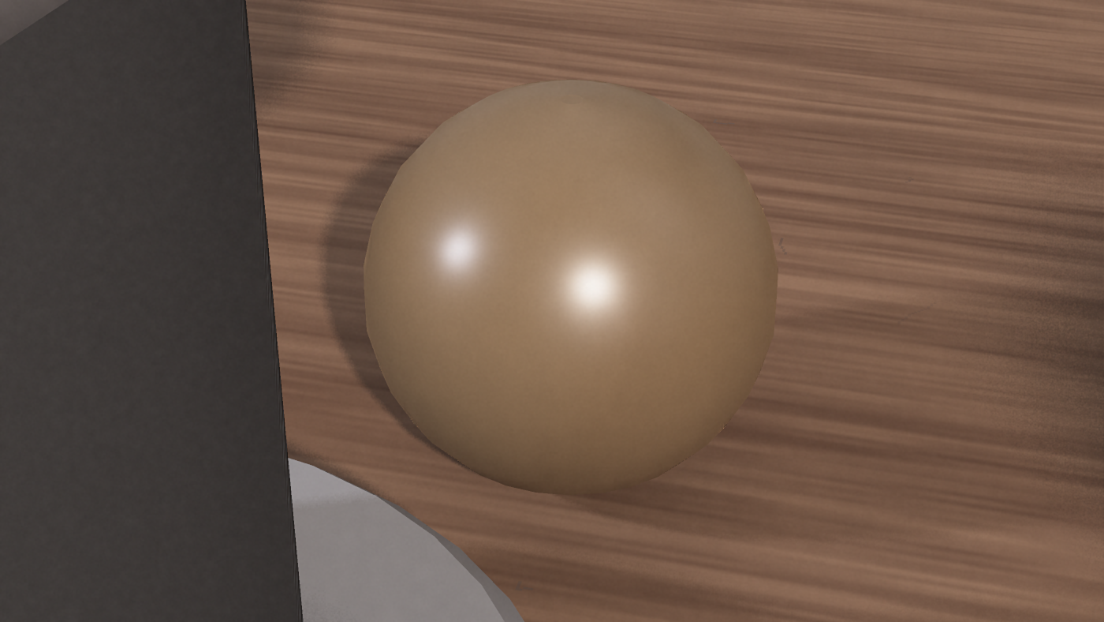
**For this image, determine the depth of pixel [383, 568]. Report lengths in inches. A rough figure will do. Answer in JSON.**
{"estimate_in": 9}

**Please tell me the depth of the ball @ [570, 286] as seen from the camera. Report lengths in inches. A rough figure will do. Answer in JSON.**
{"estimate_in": 11}

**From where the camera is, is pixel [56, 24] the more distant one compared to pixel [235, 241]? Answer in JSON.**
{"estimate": false}

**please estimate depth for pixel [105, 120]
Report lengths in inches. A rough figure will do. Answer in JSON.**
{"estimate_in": 6}

